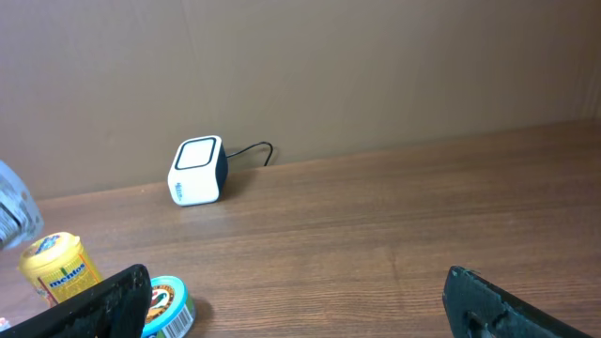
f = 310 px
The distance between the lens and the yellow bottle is 12.5 inches.
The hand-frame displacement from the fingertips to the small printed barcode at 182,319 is 4.5 inches left, 7.4 inches down and 5.3 inches forward.
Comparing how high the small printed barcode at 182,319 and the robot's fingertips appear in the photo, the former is lower.
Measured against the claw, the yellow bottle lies left.
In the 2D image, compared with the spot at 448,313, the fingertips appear higher.
